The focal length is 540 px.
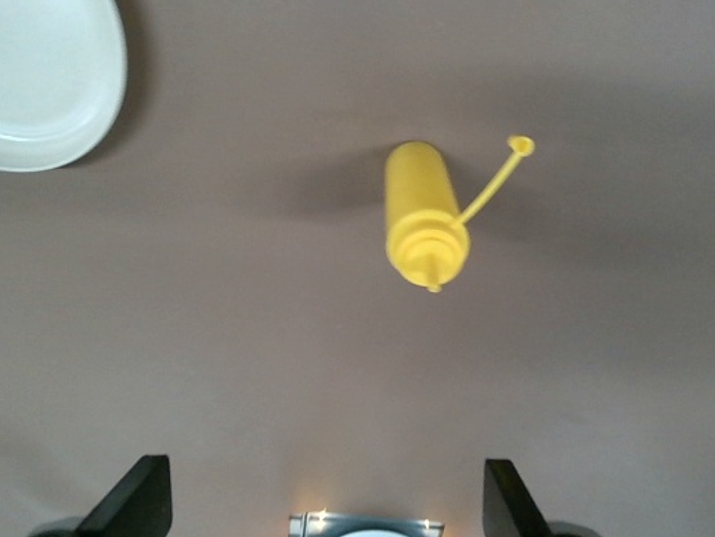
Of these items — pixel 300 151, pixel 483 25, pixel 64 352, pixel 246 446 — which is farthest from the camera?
pixel 246 446

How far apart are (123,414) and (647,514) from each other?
639 mm

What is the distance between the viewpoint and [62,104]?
406 millimetres

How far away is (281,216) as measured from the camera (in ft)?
1.50

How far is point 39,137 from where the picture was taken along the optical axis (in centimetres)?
41.6

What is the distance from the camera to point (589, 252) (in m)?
0.47

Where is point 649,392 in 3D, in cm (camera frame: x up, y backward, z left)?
(-12.9, -54.7, -30.4)

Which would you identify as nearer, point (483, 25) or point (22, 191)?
point (483, 25)

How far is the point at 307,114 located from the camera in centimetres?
41.2

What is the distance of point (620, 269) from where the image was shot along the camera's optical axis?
472 millimetres

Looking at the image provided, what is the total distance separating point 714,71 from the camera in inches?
15.24

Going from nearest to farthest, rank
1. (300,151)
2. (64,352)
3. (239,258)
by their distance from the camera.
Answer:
(300,151), (239,258), (64,352)

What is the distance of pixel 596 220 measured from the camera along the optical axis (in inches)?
17.71

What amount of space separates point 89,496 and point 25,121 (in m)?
0.47

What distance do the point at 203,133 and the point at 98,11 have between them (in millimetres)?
105

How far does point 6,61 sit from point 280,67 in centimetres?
19.8

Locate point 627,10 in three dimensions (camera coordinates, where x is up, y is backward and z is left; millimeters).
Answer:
(180, -369, -188)

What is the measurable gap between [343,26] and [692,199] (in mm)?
315

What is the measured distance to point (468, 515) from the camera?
2.165ft

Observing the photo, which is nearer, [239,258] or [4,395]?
[239,258]

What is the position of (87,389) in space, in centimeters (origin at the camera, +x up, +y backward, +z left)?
(-12.8, -56.3, 28.4)

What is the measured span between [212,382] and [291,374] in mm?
84
